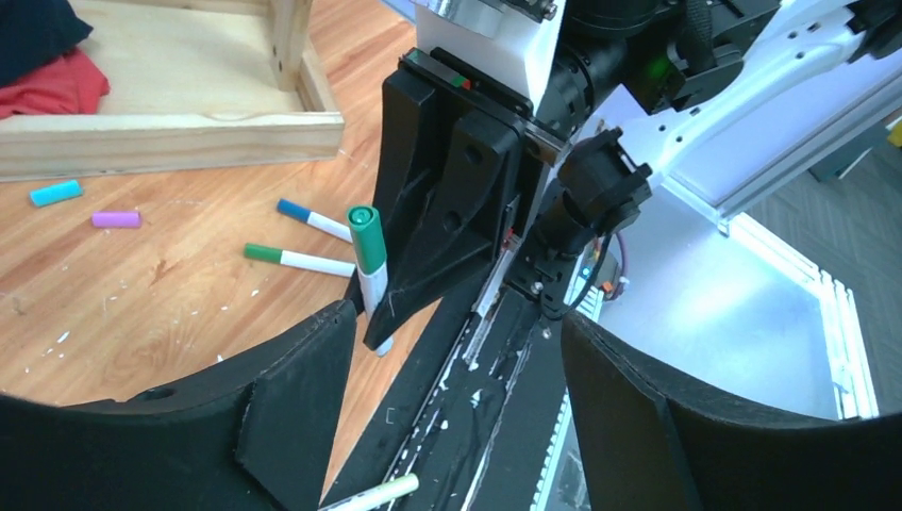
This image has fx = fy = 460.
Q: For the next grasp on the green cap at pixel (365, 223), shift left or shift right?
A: left
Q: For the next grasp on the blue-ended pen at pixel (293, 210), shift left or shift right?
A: left
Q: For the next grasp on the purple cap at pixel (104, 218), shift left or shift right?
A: left
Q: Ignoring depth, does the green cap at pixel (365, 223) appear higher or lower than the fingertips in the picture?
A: higher
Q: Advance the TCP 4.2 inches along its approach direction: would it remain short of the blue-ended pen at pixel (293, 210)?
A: yes
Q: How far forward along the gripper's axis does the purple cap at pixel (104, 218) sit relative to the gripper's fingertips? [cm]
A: 16.3 centimetres
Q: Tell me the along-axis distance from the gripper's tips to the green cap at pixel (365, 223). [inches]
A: 1.4 inches
